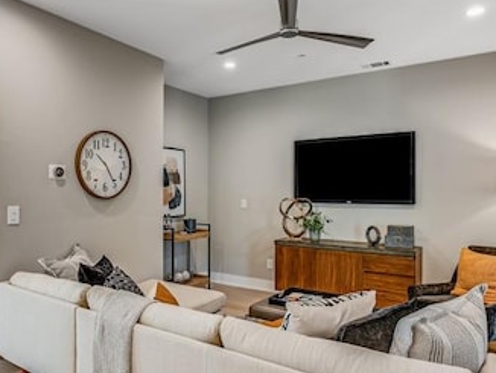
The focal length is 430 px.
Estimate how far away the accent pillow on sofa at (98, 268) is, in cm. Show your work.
Endpoints: (78, 268), (113, 268)
Real size ≈ 23.4 cm
Apparent size = 113 − 78 = 35 px
Distance from the camera = focal length × real size / apparent size = 430 × 23.4 / 35 = 287.5 cm
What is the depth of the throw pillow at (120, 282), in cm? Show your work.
Endpoints: (109, 270), (142, 295)
Real size ≈ 26.4 cm
Apparent size = √((142 − 109)² + (295 − 270)²) = 41 px
Distance from the camera = focal length × real size / apparent size = 430 × 26.4 / 41 = 276.9 cm
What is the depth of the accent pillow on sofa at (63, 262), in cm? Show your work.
Endpoints: (45, 272), (89, 255)
Real size ≈ 34.5 cm
Apparent size = √((89 − 45)² + (272 − 255)²) = 47 px
Distance from the camera = focal length × real size / apparent size = 430 × 34.5 / 47 = 315.6 cm
